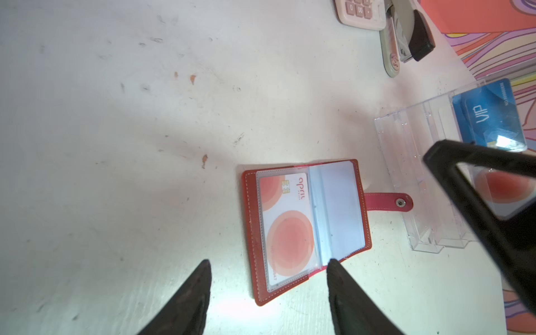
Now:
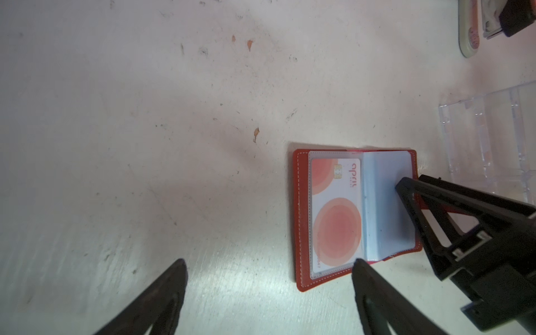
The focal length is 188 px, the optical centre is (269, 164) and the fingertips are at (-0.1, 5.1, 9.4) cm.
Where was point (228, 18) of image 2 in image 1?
[169, 56]
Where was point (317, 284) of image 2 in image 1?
[275, 296]
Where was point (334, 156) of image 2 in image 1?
[281, 173]
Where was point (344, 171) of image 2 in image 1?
[292, 185]
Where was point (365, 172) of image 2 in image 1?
[312, 184]
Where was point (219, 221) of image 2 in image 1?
[171, 250]
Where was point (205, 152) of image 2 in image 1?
[151, 183]
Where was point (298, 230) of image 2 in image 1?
[252, 247]
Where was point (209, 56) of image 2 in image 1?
[152, 92]
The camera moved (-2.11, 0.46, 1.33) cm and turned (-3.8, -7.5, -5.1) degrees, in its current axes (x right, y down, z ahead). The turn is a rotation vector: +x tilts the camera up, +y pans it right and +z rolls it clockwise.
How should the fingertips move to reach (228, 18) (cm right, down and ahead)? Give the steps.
Same point in image 1: (169, 56)
Lens distortion: small
Corrected for the turn = (169, 56) rotated by (3.8, 7.5, 5.1) degrees = (205, 38)
Parallax in x = 205 - 228 = -23 px
Pixels from centre = 205 - 269 = -64 px
Depth = (focal length * move right - pixels from centre * move ahead) / parallax = (188 * (-2.11) - (-64) * 1.33) / (-23) = (-396.68 - (-85.12)) / (-23) = -311.56 / (-23) = 13.5 cm
Right of the camera: about -3.0 cm
Down from the camera: about -9.9 cm
Offset = (right, down, depth) - fingertips = (-3.0, -9.9, 13.5) - (-0.1, 5.1, 9.4) = (-2.9, -15.0, 4.1) cm
Is that point where the fingertips would close? no
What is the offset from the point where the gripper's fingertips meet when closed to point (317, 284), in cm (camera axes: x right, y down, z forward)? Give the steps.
Same point in image 1: (275, 296)
Lens distortion: small
Corrected for the turn = (275, 296) rotated by (3.8, 7.5, 5.1) degrees = (288, 280)
Parallax in x = 288 - 317 = -29 px
Pixels from centre = 288 - 269 = 19 px
Depth = (focal length * move right - pixels from centre * move ahead) / parallax = (188 * (-2.11) - 19 * 1.33) / (-29) = (-396.68 - 25.27) / (-29) = -421.95 / (-29) = 14.5 cm
Right of the camera: about 3.7 cm
Down from the camera: about 8.6 cm
Offset = (right, down, depth) - fingertips = (3.7, 8.6, 14.5) - (-0.1, 5.1, 9.4) = (3.8, 3.5, 5.1) cm
Is that point where the fingertips would close? no
